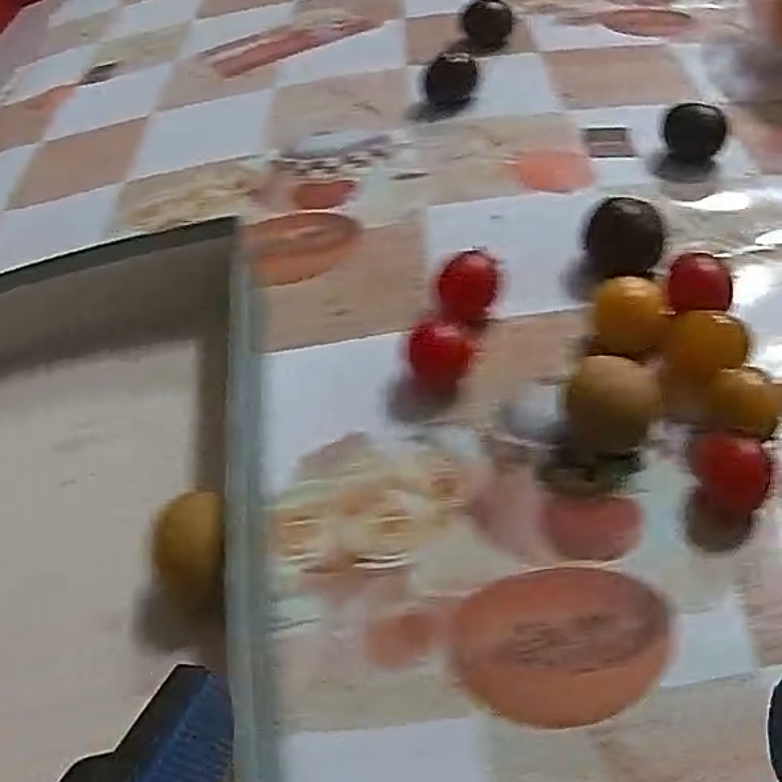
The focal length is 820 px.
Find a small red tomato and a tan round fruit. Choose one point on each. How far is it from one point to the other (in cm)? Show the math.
Small red tomato: pixel (465, 290), depth ~ 24.2 cm
Tan round fruit: pixel (193, 523), depth ~ 17.8 cm
Gap across the image ~ 8.9 cm
Depth gap = 24.2 - 17.8 = 6.4 cm
Distance = sqrt(gap across the image**2 + depth gap**2) = sqrt(8.9**2 + 6.4**2) = 11.0 cm
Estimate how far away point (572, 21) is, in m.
0.39
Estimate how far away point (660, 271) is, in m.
0.26
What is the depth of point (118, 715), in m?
0.17
